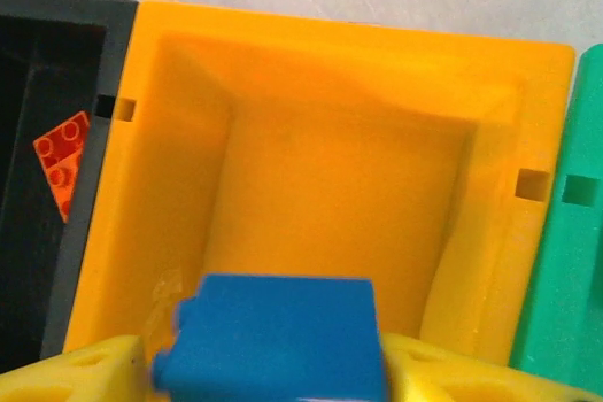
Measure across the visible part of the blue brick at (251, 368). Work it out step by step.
Actual size ≈ 4.0 cm
Edge pixels: (153, 368), (385, 368)
Size in the image = 385 - 153 = 232 px
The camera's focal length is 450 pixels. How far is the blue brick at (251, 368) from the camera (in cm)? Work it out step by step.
Depth = focal length · actual size / size in the image = 450 · 4.0 / 232 = 7.8 cm
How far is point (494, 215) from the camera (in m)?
0.111
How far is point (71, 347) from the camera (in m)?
0.138
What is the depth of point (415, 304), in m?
0.182
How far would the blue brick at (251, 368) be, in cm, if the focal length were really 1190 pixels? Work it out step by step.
Depth = focal length · actual size / size in the image = 1190 · 4.0 / 232 = 20.5 cm
